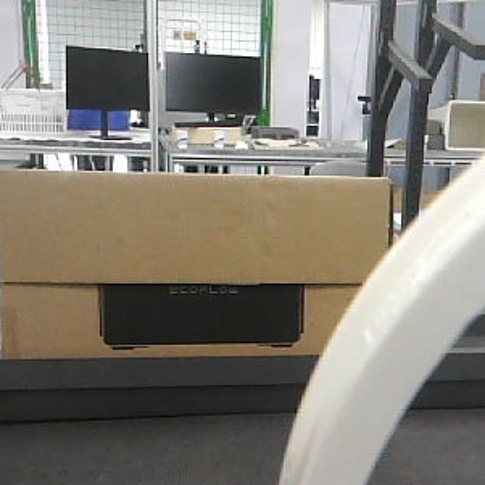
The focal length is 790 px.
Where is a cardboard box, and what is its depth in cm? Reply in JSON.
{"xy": [115, 263], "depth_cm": 90.9}
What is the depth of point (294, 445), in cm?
9.1
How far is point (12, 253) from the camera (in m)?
0.888
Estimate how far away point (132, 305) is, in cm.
92.5
